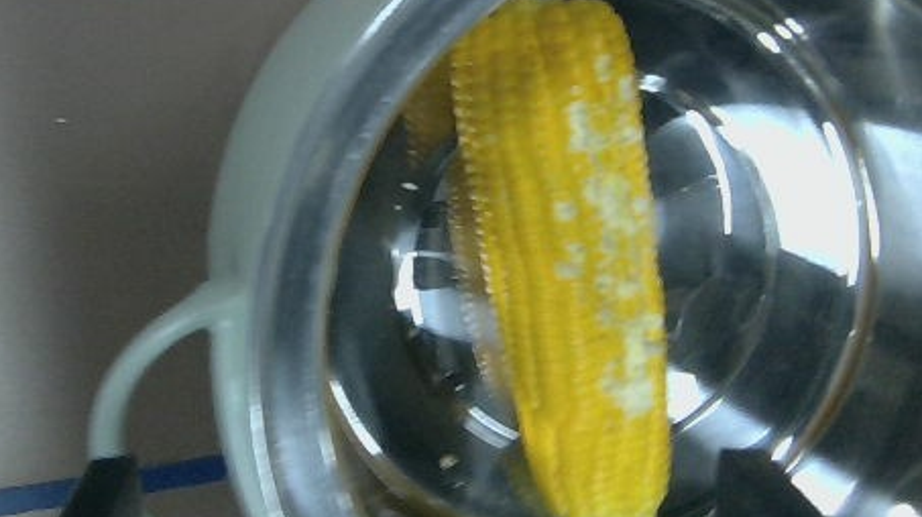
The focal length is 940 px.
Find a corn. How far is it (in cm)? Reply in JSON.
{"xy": [542, 74], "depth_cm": 25.4}
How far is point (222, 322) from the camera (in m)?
0.216
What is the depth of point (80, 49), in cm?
32.2
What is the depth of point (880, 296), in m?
0.311
